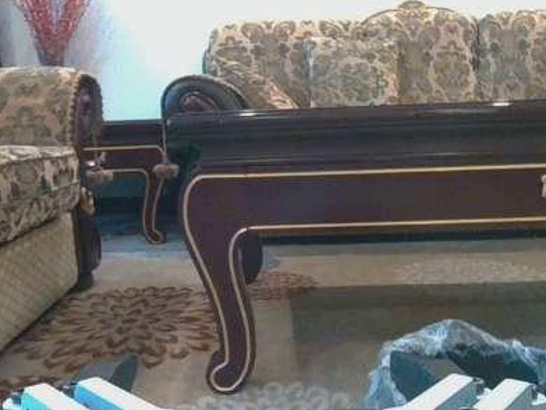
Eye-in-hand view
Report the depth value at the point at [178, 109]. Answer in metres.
Estimated at 2.054 m.
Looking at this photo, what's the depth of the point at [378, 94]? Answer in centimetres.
251.0 cm or so.
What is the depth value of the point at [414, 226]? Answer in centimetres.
I'd say 94.2 cm.
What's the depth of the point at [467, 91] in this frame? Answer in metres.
2.661 m, roughly.
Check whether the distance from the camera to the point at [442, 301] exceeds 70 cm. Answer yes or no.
yes
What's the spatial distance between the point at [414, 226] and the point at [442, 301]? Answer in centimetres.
It's about 62.6 cm.
